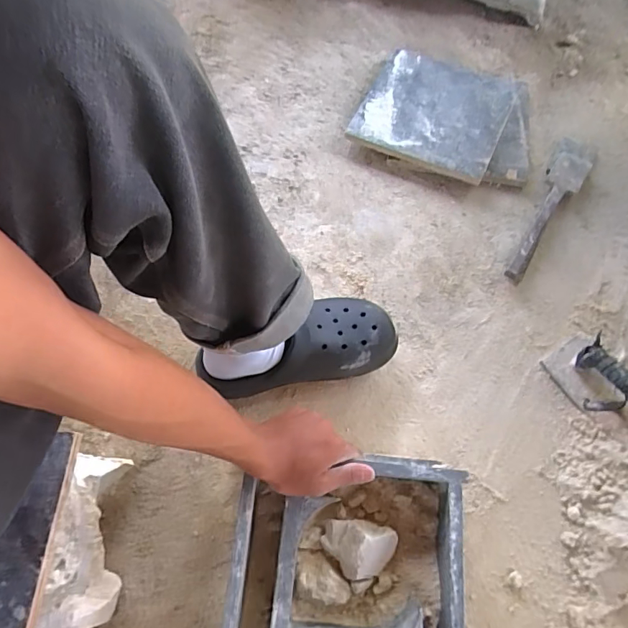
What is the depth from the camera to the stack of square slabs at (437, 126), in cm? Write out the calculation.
Edge pixels: (351, 117), (529, 167)
True span across the line of sight ≈ 34.1 cm
Span in pixels = √((529 - 351)² + (167 - 117)²) = 185 px
Focal length ≈ 460 px
Depth = focal length × true span / span in pixels = 460 × 34.1 / 185 = 84.8 cm
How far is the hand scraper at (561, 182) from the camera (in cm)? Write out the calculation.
Edge pixels: (574, 140), (517, 283)
True span across the line of sight ≈ 26.0 cm
Span in pixels = √((574 - 517)² + (283 - 140)²) = 154 px
Depth = focal length × true span / span in pixels = 460 × 26.0 / 154 = 77.7 cm
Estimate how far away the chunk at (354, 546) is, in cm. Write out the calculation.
Edge pixels: (320, 541), (398, 541)
True span across the line of sight ≈ 8.3 cm
Span in pixels = 398 - 320 = 78 px
Depth = focal length × true span / span in pixels = 460 × 8.3 / 78 = 48.9 cm
